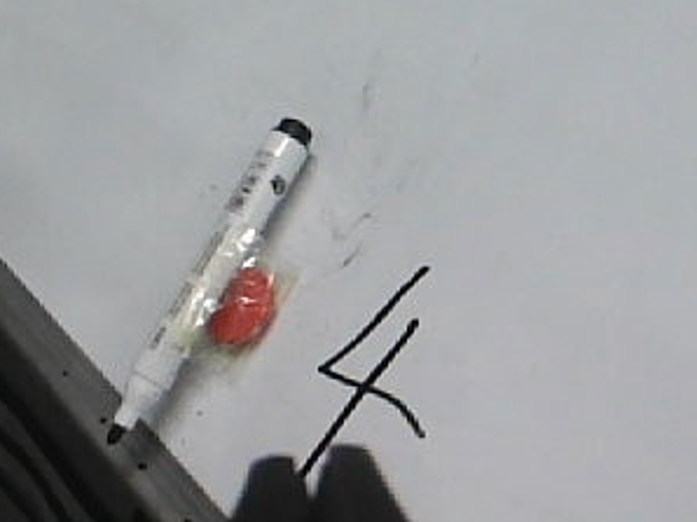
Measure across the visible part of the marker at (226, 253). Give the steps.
True span ≈ 12.3 cm
Edges: (122, 434), (301, 123)
Span in pixels = √((301 - 122)² + (434 - 123)²) = 359 px
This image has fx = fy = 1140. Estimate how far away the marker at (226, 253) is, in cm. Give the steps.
Distance = focal length × true span / span in pixels = 1140 × 12.3 / 359 = 39.1 cm
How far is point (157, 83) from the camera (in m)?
0.488
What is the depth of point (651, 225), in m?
0.327
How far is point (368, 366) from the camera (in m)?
0.364
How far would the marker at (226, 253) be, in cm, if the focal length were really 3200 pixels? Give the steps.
Distance = focal length × true span / span in pixels = 3200 × 12.3 / 359 = 109.6 cm
